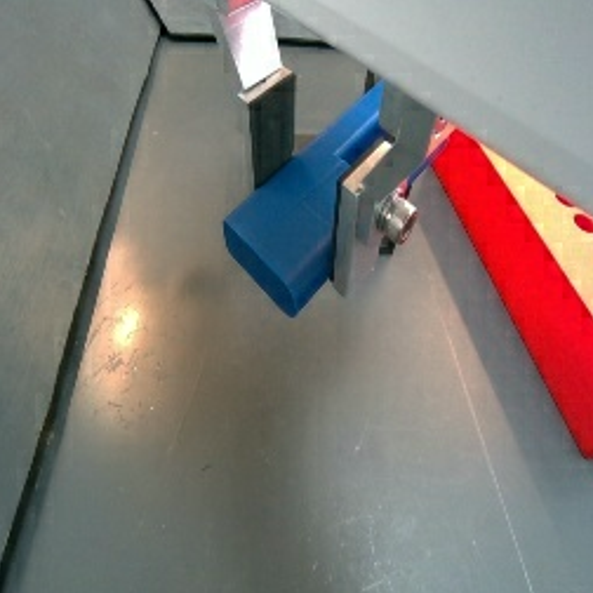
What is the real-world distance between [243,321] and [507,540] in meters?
0.178

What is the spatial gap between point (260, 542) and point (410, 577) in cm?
7.5

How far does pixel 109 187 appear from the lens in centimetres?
29.3

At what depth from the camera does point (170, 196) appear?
0.309m

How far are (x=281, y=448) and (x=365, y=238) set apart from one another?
0.119 meters

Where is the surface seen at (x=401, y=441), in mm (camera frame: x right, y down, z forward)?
(61, 63, 214)

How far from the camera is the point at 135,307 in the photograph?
0.818 ft

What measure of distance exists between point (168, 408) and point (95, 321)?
7.4 centimetres

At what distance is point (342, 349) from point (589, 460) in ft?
0.498

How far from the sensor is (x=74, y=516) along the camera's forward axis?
7.15 inches

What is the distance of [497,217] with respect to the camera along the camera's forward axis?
274mm

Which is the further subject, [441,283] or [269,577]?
[441,283]

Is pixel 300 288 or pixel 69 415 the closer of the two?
pixel 300 288

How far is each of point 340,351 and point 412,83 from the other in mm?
181

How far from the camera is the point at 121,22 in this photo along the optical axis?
0.398 meters

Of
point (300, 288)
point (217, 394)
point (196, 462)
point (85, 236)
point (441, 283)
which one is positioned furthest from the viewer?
point (441, 283)

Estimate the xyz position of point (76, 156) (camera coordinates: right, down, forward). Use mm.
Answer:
(-169, -81, 278)

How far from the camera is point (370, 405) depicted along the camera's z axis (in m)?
0.224

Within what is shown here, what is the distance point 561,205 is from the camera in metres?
0.255

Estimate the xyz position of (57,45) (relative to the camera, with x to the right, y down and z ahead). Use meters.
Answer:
(-0.203, -0.160, 0.308)

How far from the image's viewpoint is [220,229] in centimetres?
29.4

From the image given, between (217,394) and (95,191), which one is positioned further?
(95,191)

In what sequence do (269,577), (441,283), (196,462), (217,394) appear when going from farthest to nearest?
(441,283), (217,394), (196,462), (269,577)
